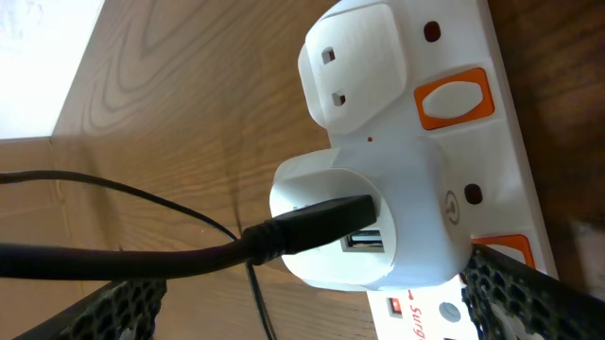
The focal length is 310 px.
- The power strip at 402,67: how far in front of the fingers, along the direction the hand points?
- 3.8 centimeters
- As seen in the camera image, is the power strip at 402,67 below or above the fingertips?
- Above
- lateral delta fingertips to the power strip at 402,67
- 3.5 centimeters to the right
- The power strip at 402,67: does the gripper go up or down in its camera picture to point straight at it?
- Up
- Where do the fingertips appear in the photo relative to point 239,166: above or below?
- Below
